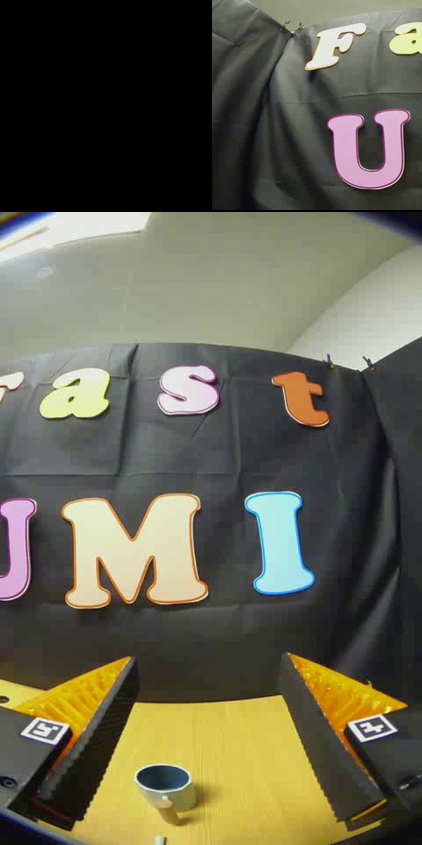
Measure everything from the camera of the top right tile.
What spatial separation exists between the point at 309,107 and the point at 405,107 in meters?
0.407

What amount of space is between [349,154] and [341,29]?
31.66 inches

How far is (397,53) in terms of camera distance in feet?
2.581

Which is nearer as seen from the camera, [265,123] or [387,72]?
[387,72]

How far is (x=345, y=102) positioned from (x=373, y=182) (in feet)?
1.204

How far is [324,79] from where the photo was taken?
2.916 ft

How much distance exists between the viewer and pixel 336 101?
79.7 centimetres

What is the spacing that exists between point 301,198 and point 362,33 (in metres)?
0.922

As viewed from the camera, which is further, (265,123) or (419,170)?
(265,123)

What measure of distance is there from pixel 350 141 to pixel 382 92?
0.787 ft

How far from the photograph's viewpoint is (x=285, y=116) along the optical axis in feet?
2.929

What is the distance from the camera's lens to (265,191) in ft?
2.503

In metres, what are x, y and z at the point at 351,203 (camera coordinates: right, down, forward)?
(0.099, 0.391, 0.602)

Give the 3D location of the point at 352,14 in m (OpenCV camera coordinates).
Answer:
(0.145, -0.706, 1.192)

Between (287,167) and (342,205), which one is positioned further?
(287,167)

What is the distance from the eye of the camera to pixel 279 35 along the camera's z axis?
123.9cm

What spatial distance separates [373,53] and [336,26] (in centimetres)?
40.3

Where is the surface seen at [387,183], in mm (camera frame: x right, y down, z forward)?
(225, 299, 558)

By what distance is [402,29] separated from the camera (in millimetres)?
839

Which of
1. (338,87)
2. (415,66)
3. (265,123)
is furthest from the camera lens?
(265,123)

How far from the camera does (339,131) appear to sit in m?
0.713

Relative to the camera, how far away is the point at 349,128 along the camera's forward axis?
2.286 ft

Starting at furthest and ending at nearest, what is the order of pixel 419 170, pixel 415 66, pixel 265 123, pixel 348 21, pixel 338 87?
pixel 348 21
pixel 265 123
pixel 338 87
pixel 415 66
pixel 419 170
